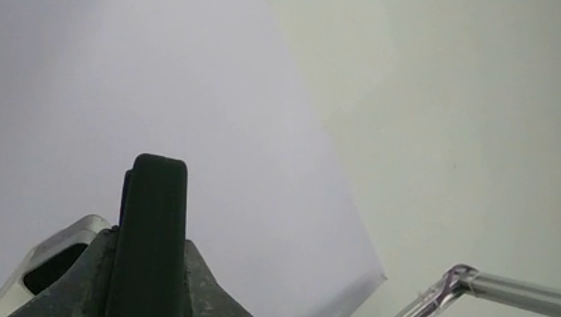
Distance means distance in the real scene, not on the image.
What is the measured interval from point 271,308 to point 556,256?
74.7 centimetres

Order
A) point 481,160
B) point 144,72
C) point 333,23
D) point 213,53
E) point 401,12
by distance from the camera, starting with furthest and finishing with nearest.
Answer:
point 481,160 > point 401,12 > point 333,23 > point 213,53 > point 144,72

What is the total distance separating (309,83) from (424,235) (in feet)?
1.280

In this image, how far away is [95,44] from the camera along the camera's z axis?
0.756 meters

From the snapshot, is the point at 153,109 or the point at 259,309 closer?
the point at 153,109

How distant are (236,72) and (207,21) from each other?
86 mm

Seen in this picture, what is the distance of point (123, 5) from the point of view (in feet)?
2.549

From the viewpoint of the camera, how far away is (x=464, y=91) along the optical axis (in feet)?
3.999

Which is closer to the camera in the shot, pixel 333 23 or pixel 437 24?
pixel 333 23

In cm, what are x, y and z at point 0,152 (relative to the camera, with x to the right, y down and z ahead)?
(-35.9, -0.9, 69.2)

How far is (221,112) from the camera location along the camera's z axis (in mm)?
860

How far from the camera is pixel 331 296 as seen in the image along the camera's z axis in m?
1.023

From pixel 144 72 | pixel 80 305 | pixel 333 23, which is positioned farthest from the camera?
pixel 333 23

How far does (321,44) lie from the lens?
1.042 m

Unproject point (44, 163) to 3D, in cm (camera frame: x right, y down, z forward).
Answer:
(-31.1, 0.6, 72.0)

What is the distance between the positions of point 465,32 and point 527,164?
1.039 ft

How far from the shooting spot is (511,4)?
1.276 meters

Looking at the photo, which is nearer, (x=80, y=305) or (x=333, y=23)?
(x=80, y=305)

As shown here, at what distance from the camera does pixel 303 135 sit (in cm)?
95.0

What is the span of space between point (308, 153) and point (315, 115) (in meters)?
0.064

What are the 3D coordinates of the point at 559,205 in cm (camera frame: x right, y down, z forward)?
(59.2, 10.5, 136.8)

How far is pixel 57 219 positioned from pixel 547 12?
110.4 cm

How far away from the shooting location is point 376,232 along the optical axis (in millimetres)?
1115
